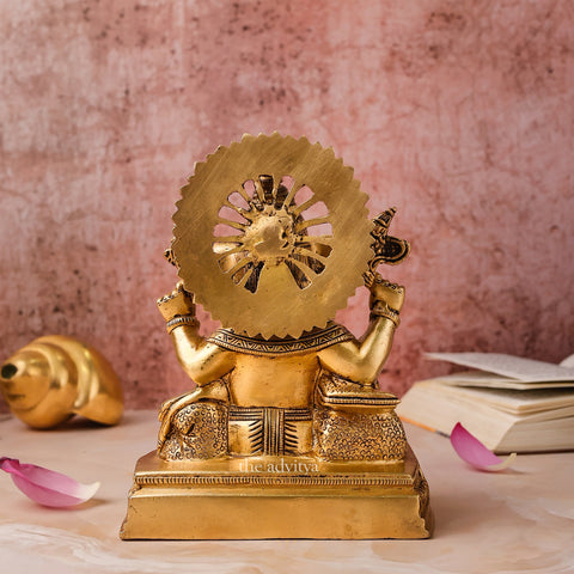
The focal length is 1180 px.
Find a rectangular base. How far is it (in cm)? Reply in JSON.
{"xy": [278, 499], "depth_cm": 65.5}
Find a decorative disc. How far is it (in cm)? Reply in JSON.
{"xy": [273, 236], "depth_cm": 67.7}
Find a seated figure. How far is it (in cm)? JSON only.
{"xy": [282, 389], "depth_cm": 69.5}
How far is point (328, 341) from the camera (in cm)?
69.1
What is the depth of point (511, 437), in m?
0.848
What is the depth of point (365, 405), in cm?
68.2
